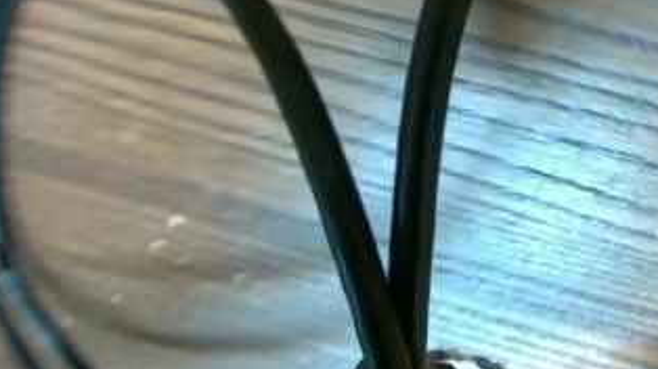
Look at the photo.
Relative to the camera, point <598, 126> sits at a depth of 10.7 centimeters.
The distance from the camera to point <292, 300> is 16.0 centimeters.
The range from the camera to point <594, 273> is 12.6 centimeters.
